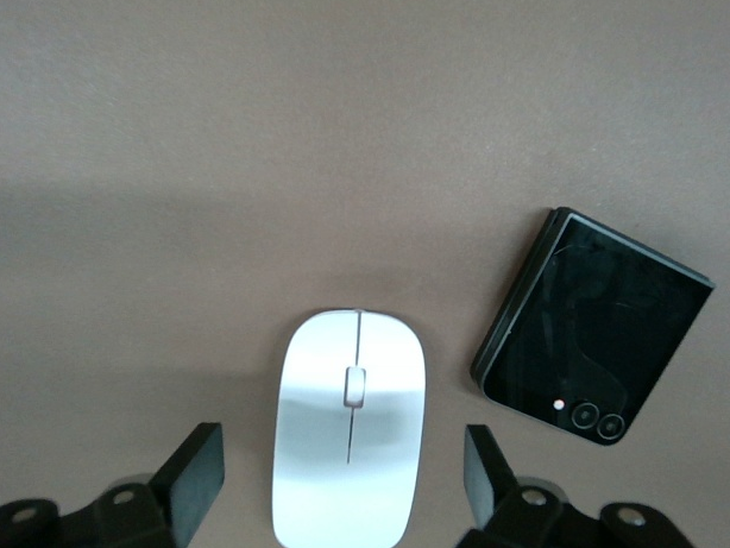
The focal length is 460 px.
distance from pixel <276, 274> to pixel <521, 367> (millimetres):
105
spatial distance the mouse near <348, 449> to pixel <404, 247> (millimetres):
82
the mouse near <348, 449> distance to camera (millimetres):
176
